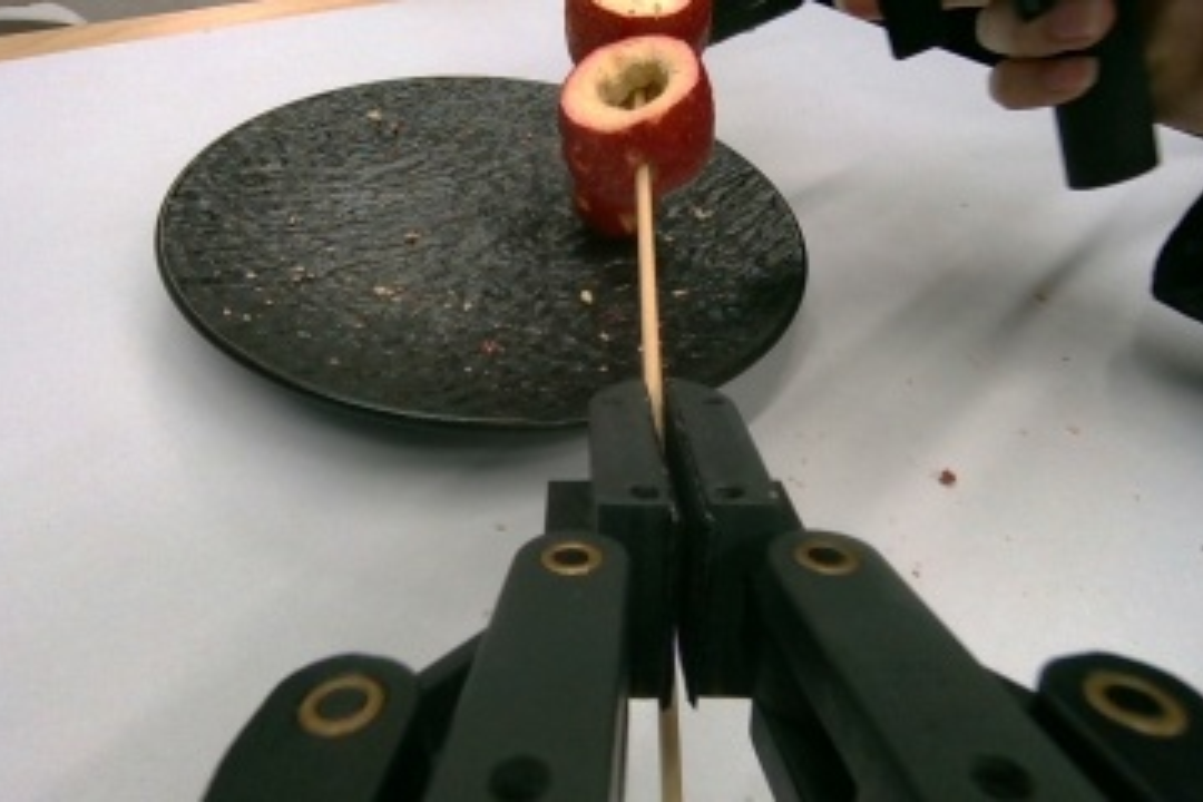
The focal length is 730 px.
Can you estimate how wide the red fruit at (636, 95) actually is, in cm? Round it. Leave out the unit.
4
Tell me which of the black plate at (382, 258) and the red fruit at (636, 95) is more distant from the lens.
black plate
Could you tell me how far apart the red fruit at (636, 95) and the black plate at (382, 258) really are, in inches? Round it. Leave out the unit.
4
